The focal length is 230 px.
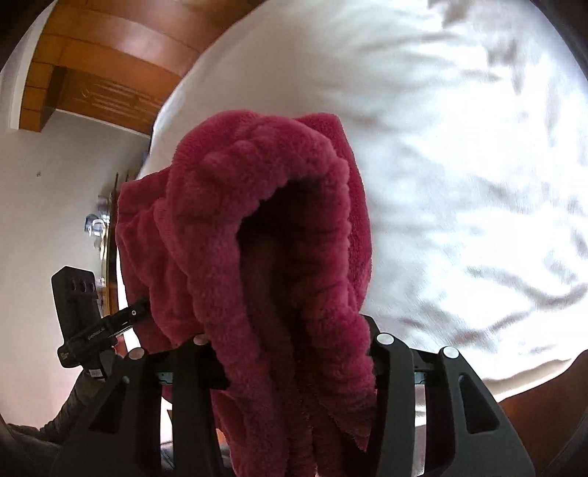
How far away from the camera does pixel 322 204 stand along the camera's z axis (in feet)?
0.215

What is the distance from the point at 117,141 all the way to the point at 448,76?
13.203 feet

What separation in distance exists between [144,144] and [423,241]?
13.638ft

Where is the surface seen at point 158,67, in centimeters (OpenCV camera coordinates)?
(-162.7, -208.0, 177.2)

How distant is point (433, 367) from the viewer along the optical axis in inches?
2.48

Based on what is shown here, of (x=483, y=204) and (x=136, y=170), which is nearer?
(x=483, y=204)

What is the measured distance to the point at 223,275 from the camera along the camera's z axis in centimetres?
5.9

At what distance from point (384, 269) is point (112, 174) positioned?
3.460 m

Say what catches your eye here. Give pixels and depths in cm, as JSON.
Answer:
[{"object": "white bed", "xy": [459, 165], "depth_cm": 12.2}]

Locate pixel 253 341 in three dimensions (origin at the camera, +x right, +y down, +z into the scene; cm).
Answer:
(-1.2, 3.2, 6.5)

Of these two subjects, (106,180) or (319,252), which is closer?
(319,252)

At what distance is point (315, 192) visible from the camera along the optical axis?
2.55 inches

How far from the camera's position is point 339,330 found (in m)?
0.065

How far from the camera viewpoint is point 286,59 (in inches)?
9.37

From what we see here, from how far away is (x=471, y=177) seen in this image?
0.118 metres

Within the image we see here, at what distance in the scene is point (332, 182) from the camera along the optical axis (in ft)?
0.208

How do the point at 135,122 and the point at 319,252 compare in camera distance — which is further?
the point at 135,122

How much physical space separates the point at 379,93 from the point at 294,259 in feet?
0.591
